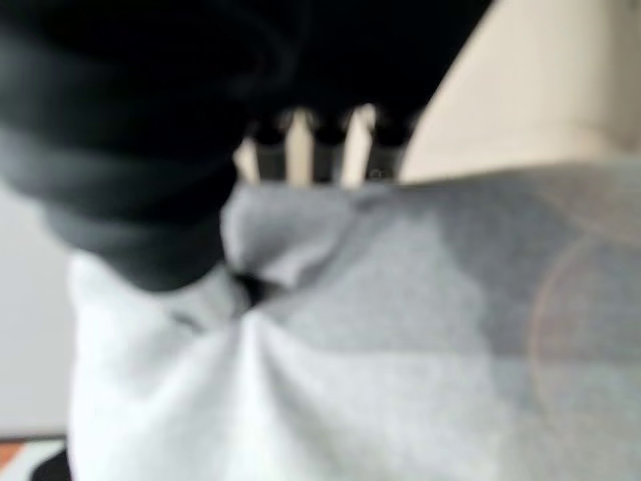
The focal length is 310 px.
What depth does the camera see the spot at (202, 367) at, in cm? Roughly is fine.
=> Approximately 10 centimetres
Guess how far the spot at (239, 337) is from the lens. In cm, please. Roughly is fine.
=> Approximately 10 centimetres
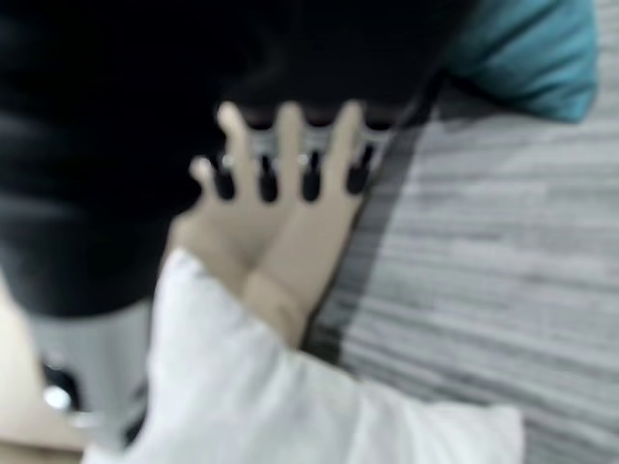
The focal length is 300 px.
What depth does the camera see the spot at (92, 306) at, in cm? Roughly is fine.
=> Approximately 7 centimetres
Guess how far the spot at (94, 417) is from the lens. In cm, please. Roughly is fine.
=> Approximately 8 centimetres
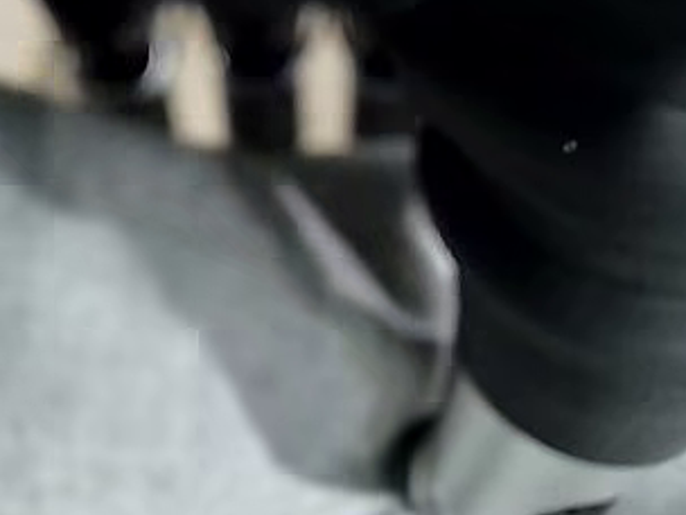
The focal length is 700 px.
What depth does the camera see the spot at (150, 21) at, in cm? Roughly is fine.
=> Approximately 11 centimetres
Guess how far the spot at (651, 152) is from the lens. In cm, please. Roughly is fine.
=> Approximately 6 centimetres
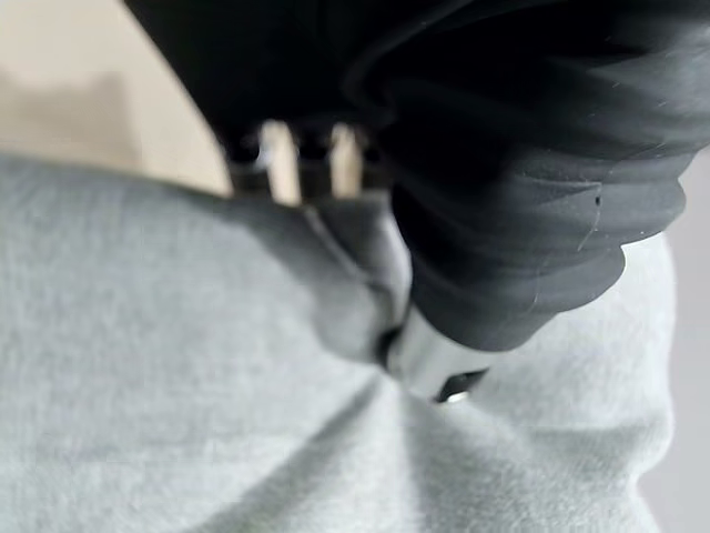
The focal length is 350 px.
What depth does the camera see the spot at (113, 312) at, in cm? Roughly is fine.
=> Approximately 9 centimetres
Guess how far the spot at (11, 298) is from the lens. In cm, please. Roughly is fine.
=> Approximately 9 centimetres
